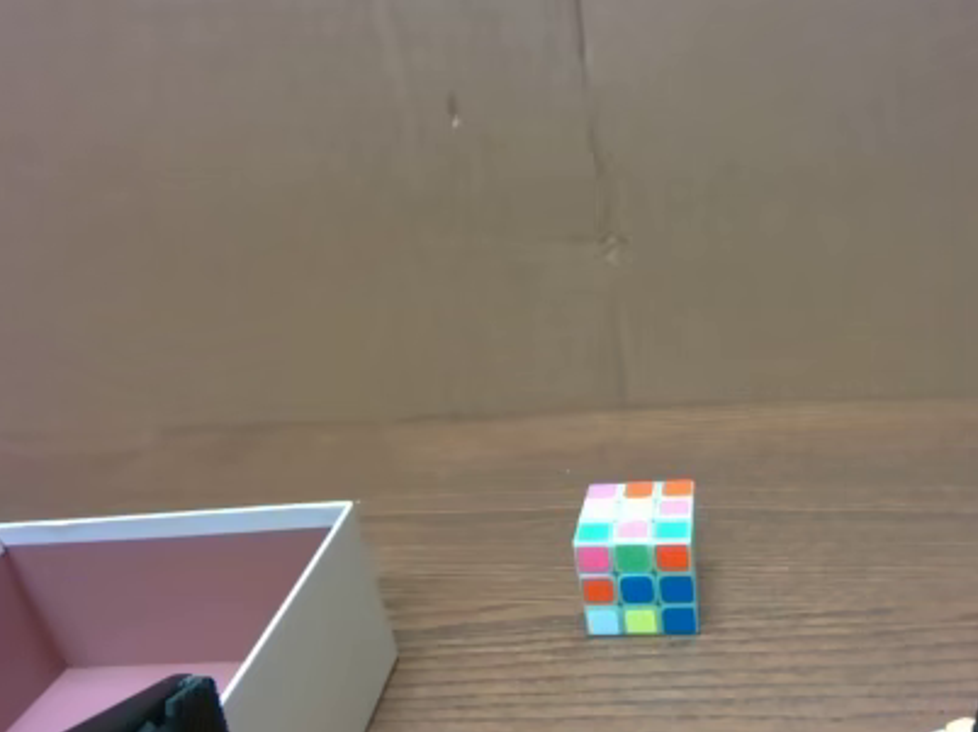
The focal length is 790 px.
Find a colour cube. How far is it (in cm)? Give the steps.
Position in the image: (633, 555)
Endpoints: (633, 483), (637, 634)
Size in the image = √((637 − 633)² + (634 − 483)²) = 151 px
Real size ≈ 7.5 cm
Depth = focal length × real size ÷ size in the image = 790 × 7.5 ÷ 151 = 39.2 cm
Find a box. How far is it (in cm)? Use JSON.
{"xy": [66, 609], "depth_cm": 39.9}
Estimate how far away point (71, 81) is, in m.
0.591
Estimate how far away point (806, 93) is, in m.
0.510
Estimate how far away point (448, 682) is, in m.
0.376
